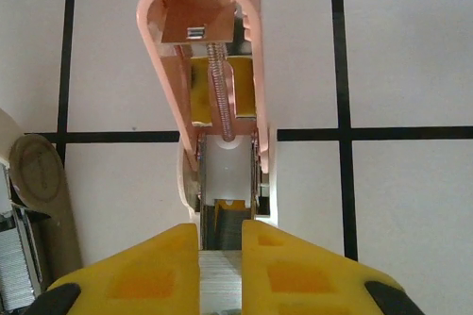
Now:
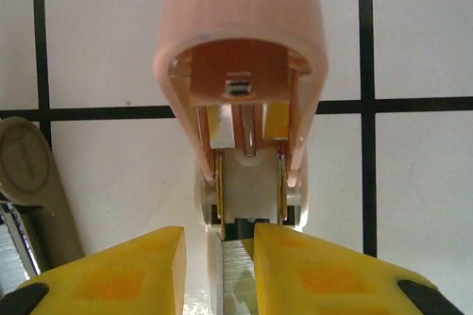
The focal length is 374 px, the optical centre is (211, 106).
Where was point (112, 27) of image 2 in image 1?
[125, 64]
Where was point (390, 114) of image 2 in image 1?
[366, 142]
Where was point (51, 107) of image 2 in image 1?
[68, 130]
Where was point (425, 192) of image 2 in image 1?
[401, 216]
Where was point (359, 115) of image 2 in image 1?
[337, 142]
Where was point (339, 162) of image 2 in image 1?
[320, 185]
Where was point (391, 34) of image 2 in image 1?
[363, 71]
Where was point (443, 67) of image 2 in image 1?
[411, 100]
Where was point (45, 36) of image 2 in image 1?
[69, 71]
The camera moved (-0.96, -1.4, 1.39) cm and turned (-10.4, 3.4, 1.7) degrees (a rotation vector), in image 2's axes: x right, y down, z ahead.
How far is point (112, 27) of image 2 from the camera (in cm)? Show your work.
Match in image 1: (125, 64)
Lens distortion: small
With the camera's turn undone = (125, 64) rotated by (10.4, -3.4, -1.7) degrees = (95, -5)
Parallax in y = -5 - 27 = -32 px
Pixels from centre = -5 - 106 = -111 px
Depth = (focal length * move down - pixels from centre * move ahead) / parallax = (374 * (-1.4) - (-111) * 1.39) / (-32) = (-523.6 - (-154.29)) / (-32) = -369.31 / (-32) = 11.5 cm
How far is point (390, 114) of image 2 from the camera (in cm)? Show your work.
Match in image 1: (366, 142)
Lens distortion: small
With the camera's turn undone = (366, 142) rotated by (10.4, -3.4, -1.7) degrees = (341, 70)
Parallax in x = 341 - 390 = -49 px
Pixels from centre = 341 - 211 = 130 px
Depth = (focal length * move right - pixels from centre * move ahead) / parallax = (374 * (-0.96) - 130 * 1.39) / (-49) = (-359.04 - 180.7) / (-49) = -539.74 / (-49) = 11.0 cm
